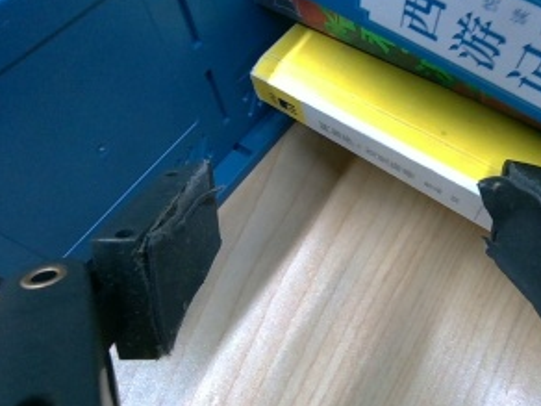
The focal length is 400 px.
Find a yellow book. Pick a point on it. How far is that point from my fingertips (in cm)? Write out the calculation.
Where the fingertips would meet: pixel (365, 204), depth ≈ 11.2 cm
Yellow book: pixel (373, 121), depth ≈ 11.4 cm
Forward = object depth - fingertip depth = 11.4 - 11.2 = 0.2 cm
Right of the fingertips ≈ 0.2 cm
Down from the fingertips ≈ -2.3 cm
Straight-line distance = √(forward² + right² + down²) = √(0.2² + 0.2² + (-2.3)²) = 2.3 cm
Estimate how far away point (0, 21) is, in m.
0.076
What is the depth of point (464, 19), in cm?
9.0
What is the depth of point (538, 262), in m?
0.083
